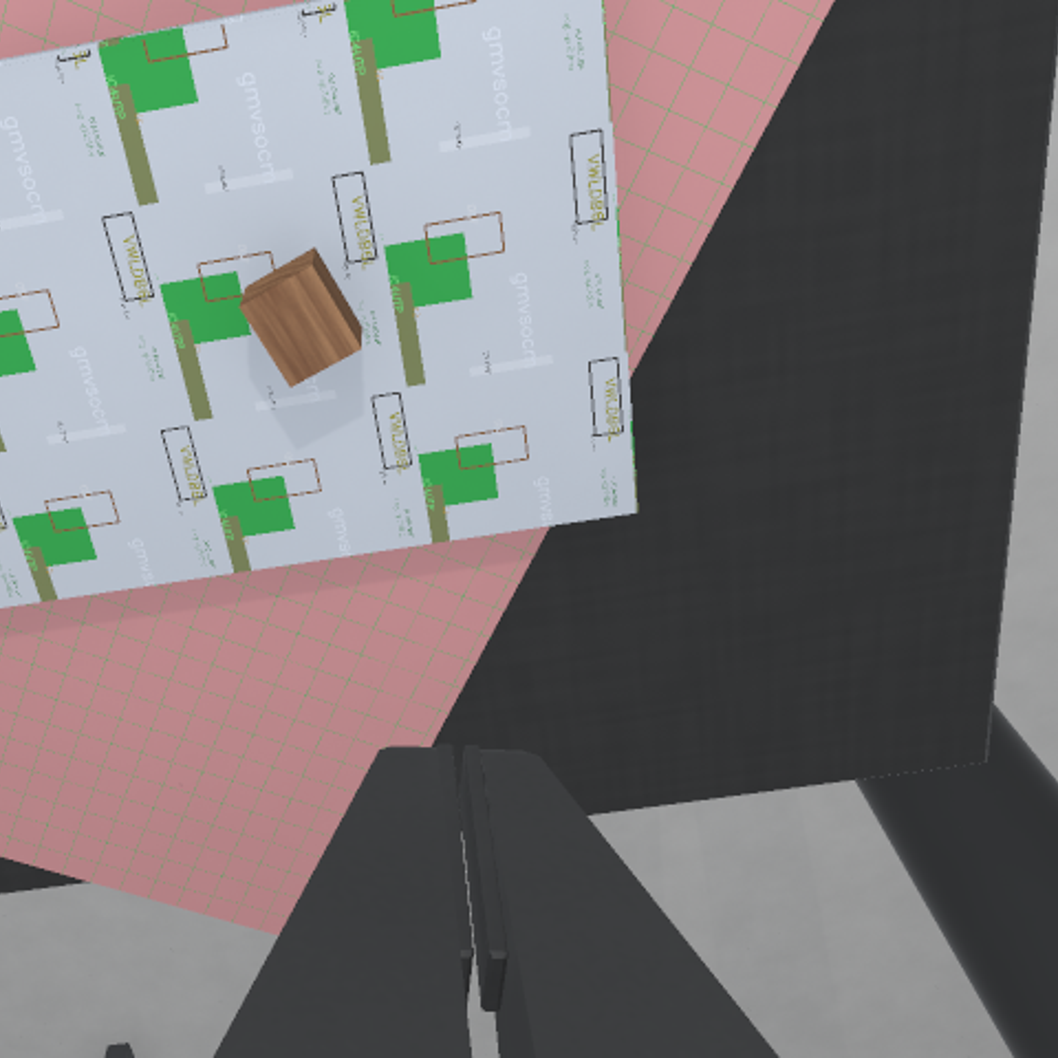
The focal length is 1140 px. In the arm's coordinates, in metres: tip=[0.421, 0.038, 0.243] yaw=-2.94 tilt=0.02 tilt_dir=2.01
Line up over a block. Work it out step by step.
Block: pixel (303, 318)
Going straight down, the gripper lands at: (397, 222)
Gap right in the image ≈ -0.021 m
Gap up in the image ≈ -0.019 m
Image right, in the arm's axes = (cos(yaw), sin(yaw)) = (cos(-2.94), sin(-2.94)) = (-0.980, -0.200)
Image up, in the arm's axes = (-sin(yaw), cos(yaw)) = (0.200, -0.980)
Move = gap right · image right + gap up · image up = -0.021 · (-0.980, -0.200) + (-0.019) · (0.200, -0.980) = (0.017, 0.023) m
Goal = tip + move = (0.421, 0.038) + (0.017, 0.023) = (0.438, 0.061) m
Distance to move = √(0.017² + 0.023²) = 0.029 m
Lined up to begin with (within 0.02 m)? 0.029 ≥ 0.02, so no
